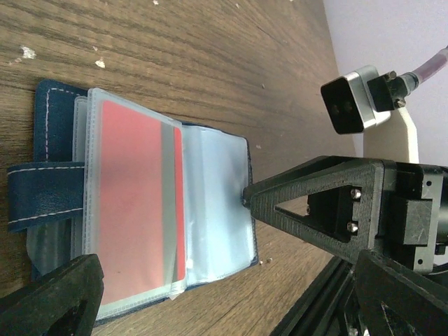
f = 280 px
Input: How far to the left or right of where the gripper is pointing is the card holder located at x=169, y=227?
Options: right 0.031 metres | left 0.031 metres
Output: left 0.031 metres
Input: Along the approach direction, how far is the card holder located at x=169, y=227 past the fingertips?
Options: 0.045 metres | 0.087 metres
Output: 0.045 metres
